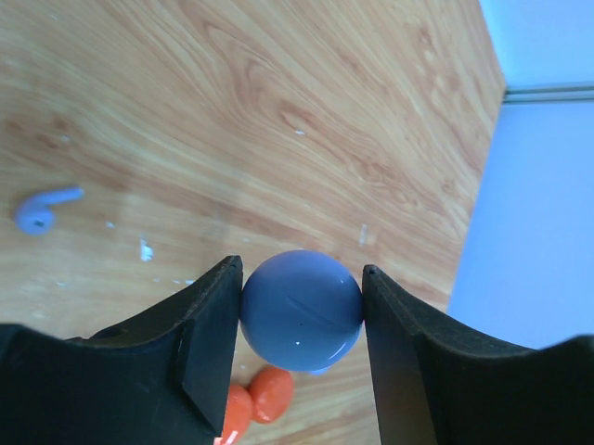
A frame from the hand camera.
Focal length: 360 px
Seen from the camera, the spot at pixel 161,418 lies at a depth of 7 cm.
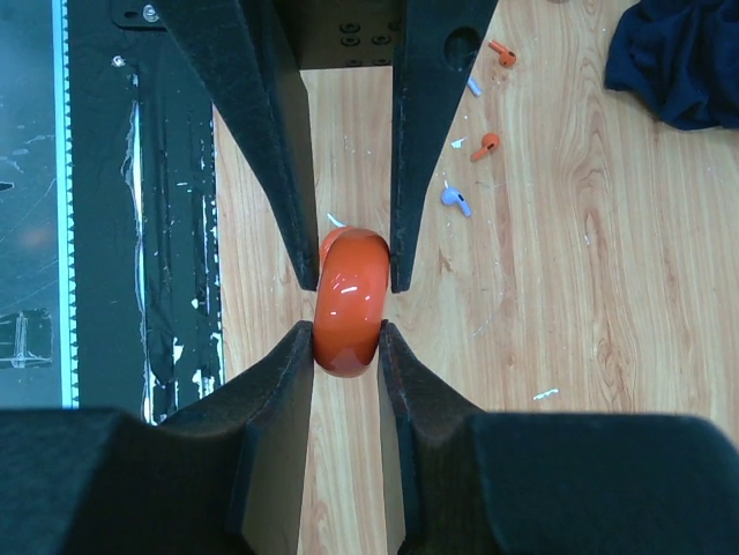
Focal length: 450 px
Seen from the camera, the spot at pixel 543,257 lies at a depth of 44 cm.
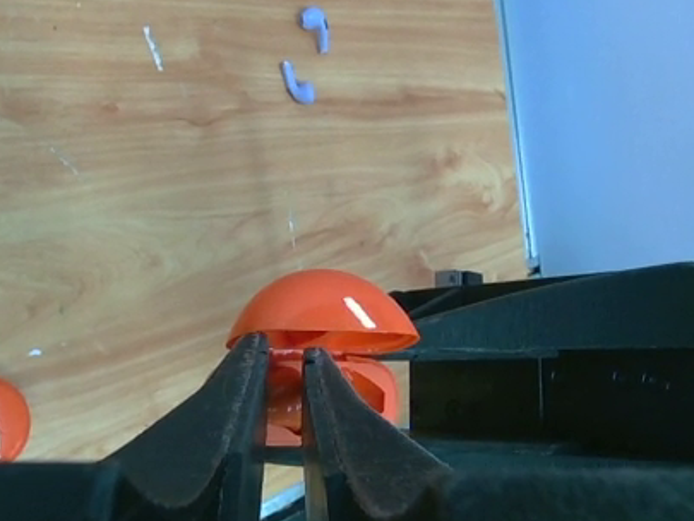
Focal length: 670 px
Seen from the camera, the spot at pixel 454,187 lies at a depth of 60 cm.
